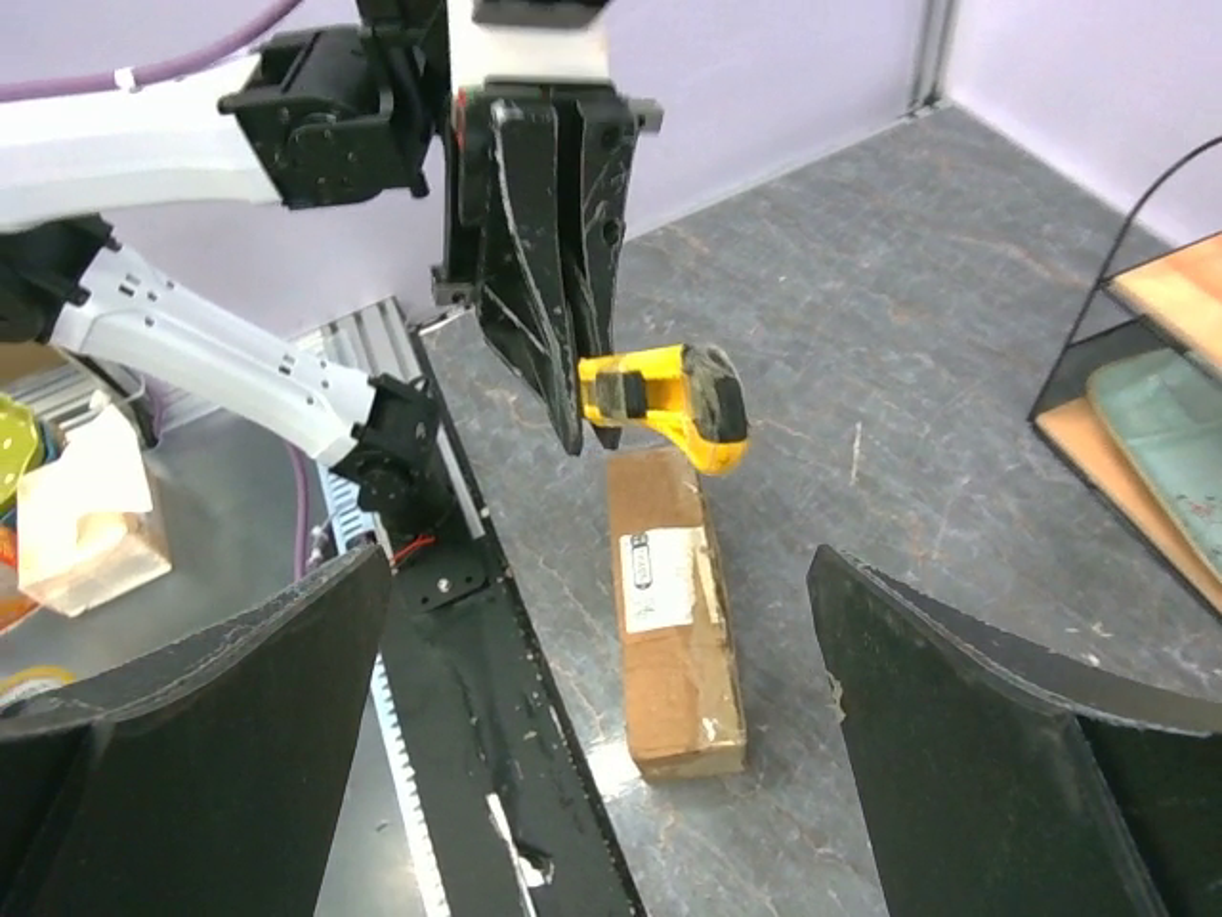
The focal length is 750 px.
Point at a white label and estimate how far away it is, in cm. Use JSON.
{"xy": [659, 554], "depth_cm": 53.6}
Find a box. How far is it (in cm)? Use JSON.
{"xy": [680, 673], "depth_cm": 48.5}
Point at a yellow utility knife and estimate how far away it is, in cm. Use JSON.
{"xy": [680, 390], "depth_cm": 19.7}
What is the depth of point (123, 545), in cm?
64.8
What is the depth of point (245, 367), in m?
0.499
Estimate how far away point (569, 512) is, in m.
0.662
